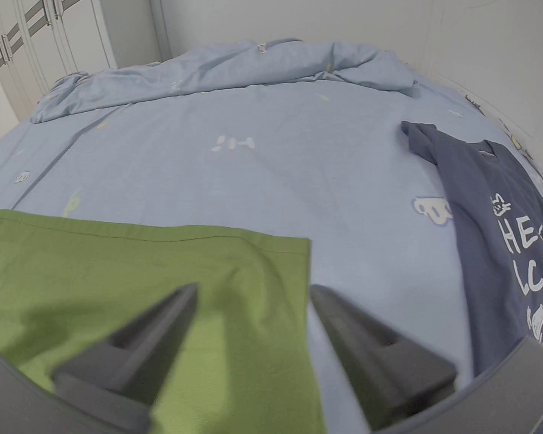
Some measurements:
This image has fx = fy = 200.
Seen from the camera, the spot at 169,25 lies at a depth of 81.4cm.
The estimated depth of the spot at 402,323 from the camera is 10.4cm.
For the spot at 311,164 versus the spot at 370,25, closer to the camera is the spot at 311,164.
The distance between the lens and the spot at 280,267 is 12.0cm.
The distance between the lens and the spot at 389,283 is 12.0cm.
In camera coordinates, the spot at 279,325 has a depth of 9.6cm.
